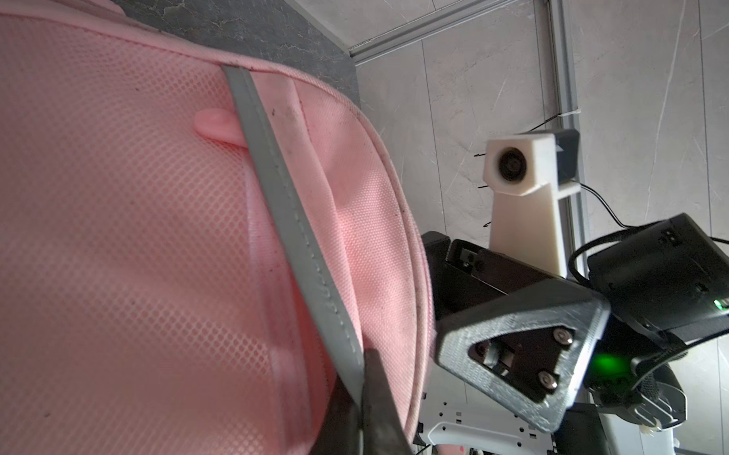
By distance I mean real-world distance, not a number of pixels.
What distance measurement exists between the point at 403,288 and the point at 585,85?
2.373 ft

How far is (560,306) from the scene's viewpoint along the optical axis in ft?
0.394

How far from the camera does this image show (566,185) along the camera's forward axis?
15.6 cm

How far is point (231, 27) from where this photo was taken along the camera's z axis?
1.175 ft

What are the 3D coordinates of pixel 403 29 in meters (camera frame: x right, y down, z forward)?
(0.100, -0.485, 0.679)

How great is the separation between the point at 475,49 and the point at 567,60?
197 mm

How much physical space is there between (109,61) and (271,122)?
0.053m

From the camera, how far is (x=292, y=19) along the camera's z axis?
1.575 feet

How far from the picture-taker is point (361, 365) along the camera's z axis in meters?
0.079

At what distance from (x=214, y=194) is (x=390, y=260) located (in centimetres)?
6.7

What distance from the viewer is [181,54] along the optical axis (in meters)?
0.088

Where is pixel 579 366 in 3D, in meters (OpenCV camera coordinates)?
(0.098, 0.059, 0.124)

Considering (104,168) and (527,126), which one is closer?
(104,168)

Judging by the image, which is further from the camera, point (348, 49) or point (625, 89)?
point (348, 49)

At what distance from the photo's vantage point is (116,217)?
0.249 feet

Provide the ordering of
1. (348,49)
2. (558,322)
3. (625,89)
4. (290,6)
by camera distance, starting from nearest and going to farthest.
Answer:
(558,322) → (290,6) → (625,89) → (348,49)

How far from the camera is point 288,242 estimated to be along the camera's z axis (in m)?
0.079
